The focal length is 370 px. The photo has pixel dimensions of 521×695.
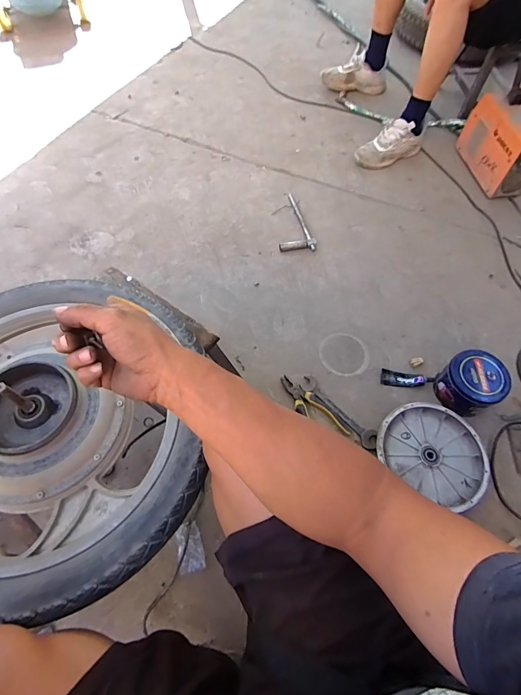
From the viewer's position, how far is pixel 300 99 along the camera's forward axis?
4.314 feet

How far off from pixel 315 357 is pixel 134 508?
551 millimetres

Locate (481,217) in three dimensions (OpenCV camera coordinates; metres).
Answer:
(0.634, -0.373, 1.052)

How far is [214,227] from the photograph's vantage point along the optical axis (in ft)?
3.454

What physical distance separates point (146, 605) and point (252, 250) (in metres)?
0.822

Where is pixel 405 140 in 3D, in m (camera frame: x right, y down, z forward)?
(0.447, -0.638, 1.132)

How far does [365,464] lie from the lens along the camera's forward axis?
14.16 inches

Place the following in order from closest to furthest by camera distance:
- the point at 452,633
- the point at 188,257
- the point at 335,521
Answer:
the point at 452,633 < the point at 335,521 < the point at 188,257

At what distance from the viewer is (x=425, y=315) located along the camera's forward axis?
0.923 metres

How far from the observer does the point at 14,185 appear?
105.9cm

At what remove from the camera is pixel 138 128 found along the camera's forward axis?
47.87 inches

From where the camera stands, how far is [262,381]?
836mm

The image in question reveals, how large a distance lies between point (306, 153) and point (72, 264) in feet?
2.609

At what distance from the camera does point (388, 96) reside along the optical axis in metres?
1.340

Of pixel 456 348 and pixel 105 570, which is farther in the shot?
pixel 456 348

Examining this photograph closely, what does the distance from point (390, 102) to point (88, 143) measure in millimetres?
1078

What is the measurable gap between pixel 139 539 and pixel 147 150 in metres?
1.171

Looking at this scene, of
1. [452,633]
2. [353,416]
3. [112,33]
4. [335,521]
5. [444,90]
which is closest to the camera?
[452,633]

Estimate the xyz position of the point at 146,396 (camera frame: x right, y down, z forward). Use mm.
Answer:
(-105, 45, 339)

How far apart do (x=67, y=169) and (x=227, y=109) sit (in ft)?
1.896

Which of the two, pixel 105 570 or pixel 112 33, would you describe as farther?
pixel 112 33

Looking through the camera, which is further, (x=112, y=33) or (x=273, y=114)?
(x=112, y=33)

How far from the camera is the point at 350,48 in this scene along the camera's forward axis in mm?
1433
